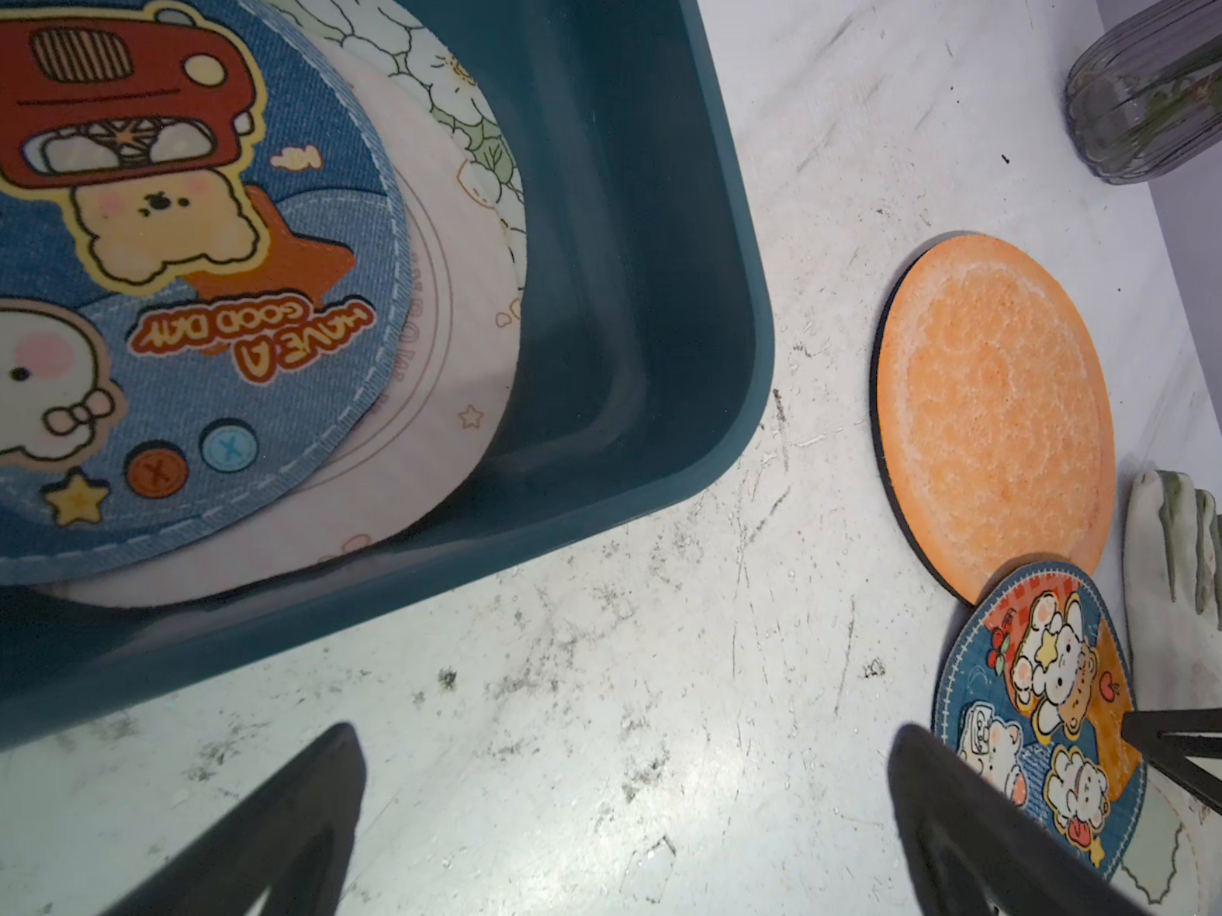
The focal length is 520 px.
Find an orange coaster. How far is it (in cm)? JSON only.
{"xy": [995, 443], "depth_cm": 30.4}
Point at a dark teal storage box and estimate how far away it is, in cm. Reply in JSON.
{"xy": [648, 333], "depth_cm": 21.2}
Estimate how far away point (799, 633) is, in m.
0.242
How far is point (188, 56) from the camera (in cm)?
15.5
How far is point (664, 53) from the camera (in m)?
0.173
